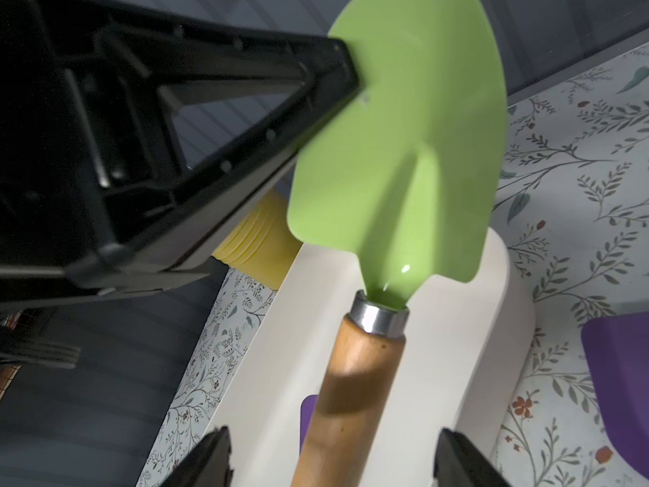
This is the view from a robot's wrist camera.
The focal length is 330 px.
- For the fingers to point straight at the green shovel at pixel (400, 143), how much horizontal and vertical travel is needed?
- 1.8 cm to the right / 7.4 cm up
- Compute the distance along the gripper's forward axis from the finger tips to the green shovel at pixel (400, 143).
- Around 3.8 cm
